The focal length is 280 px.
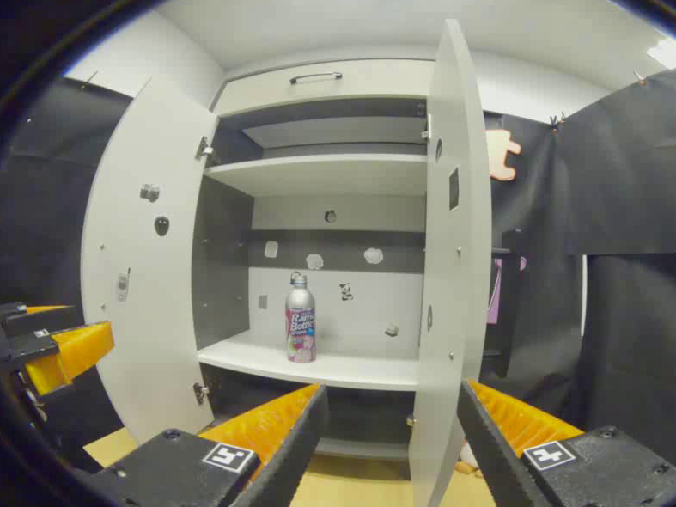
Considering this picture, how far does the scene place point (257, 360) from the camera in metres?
0.53

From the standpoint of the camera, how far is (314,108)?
54.6 centimetres

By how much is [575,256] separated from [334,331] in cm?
98.4

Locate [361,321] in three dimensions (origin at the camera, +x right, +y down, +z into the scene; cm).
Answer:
(6.0, 21.1, 72.8)

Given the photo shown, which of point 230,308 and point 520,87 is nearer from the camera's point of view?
point 230,308

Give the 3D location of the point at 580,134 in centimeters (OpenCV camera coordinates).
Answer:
(91.4, -59.3, 67.4)

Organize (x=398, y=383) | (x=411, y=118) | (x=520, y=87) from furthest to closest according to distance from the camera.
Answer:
1. (x=520, y=87)
2. (x=411, y=118)
3. (x=398, y=383)

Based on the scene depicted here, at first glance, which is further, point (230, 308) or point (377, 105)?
point (230, 308)

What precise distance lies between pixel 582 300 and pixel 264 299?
119.1 centimetres

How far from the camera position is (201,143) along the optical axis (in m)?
0.51

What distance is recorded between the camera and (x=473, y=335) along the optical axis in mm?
176

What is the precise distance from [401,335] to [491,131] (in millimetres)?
989

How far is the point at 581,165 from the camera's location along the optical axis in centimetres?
70.2

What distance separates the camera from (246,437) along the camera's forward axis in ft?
0.27

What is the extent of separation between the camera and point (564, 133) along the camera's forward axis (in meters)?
0.78

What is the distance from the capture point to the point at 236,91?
0.53 meters

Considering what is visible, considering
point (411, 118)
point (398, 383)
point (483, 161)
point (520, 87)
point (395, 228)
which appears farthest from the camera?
point (520, 87)

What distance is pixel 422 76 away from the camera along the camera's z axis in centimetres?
45.2

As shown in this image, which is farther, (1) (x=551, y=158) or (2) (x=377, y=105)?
(1) (x=551, y=158)

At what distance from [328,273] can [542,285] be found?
80.5cm

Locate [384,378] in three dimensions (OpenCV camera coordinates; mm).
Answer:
(81, 268, 467)

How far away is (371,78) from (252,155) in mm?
417

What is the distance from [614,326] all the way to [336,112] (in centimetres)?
107.1
